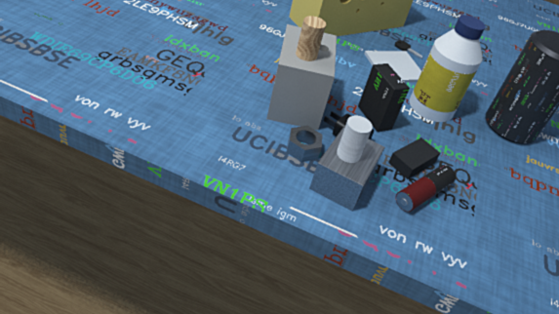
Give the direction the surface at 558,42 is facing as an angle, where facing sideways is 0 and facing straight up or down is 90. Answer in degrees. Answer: 90
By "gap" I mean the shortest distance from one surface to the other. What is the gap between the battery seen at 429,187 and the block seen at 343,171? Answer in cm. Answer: 2.9
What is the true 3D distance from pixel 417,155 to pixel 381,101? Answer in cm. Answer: 6.8
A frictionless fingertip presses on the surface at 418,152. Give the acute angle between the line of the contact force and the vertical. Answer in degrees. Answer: 0
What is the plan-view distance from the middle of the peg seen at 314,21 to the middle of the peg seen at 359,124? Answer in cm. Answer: 10.8
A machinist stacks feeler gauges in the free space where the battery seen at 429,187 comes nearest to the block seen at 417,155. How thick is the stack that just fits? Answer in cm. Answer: 1.1
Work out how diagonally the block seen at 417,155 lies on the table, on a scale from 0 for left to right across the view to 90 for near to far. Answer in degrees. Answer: 39
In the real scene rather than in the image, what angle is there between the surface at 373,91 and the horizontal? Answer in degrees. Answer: 90
